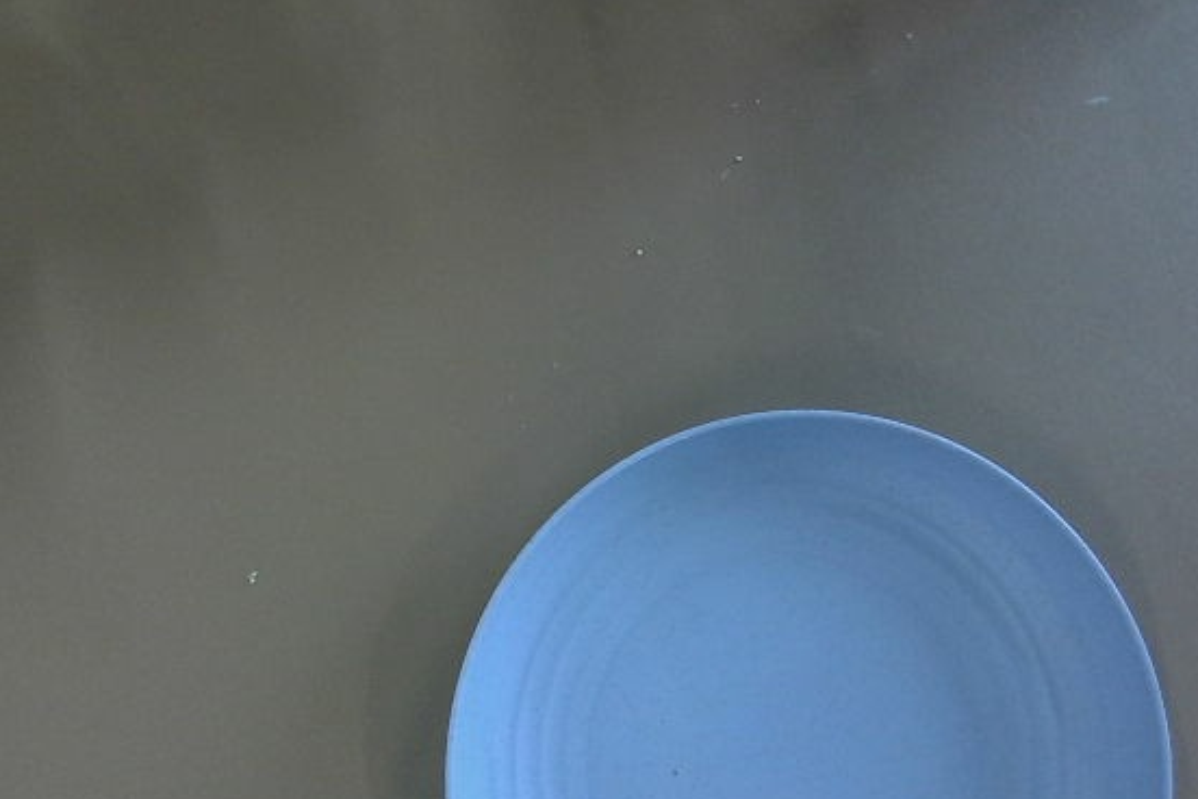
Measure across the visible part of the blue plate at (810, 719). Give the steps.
Actual size ≈ 22.4 cm
Opposite edges: (456, 699), (1160, 699)
Size in pixels = 1160 − 456 = 704 px
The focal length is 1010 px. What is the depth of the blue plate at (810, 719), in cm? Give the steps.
Distance from the camera = focal length × actual size / size in pixels = 1010 × 22.4 / 704 = 32.1 cm
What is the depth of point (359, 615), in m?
0.337
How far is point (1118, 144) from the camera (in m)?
0.359
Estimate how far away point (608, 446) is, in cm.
34.5
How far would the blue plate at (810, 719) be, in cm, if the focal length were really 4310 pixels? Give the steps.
Distance from the camera = focal length × actual size / size in pixels = 4310 × 22.4 / 704 = 137.1 cm
